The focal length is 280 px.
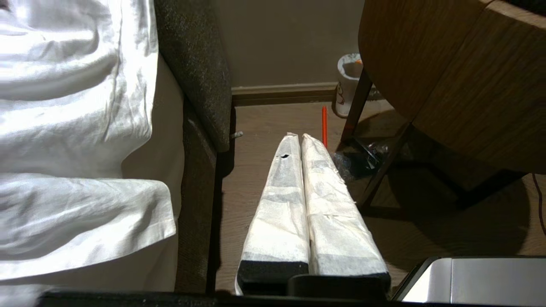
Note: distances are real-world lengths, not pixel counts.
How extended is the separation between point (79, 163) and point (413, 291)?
1.551ft

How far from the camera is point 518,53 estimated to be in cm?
21.0

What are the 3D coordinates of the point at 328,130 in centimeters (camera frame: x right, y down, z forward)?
(17.9, -8.9, 90.1)

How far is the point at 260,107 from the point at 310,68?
8.81 inches

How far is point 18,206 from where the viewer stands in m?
0.172

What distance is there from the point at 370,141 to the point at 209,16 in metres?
0.586

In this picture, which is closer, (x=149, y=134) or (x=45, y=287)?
(x=45, y=287)

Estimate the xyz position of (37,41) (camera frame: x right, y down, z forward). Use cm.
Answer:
(-18.4, -9.0, 21.0)

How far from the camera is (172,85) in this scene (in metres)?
0.454

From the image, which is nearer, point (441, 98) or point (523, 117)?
point (523, 117)

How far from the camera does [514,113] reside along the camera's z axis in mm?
248

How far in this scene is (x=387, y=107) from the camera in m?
0.919

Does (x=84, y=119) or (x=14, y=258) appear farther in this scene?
(x=84, y=119)

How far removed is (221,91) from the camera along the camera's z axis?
26.55 inches

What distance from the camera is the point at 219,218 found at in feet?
2.524

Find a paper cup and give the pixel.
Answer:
(347, 83)

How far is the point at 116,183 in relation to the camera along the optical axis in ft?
0.727

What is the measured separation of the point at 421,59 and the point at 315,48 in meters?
0.531
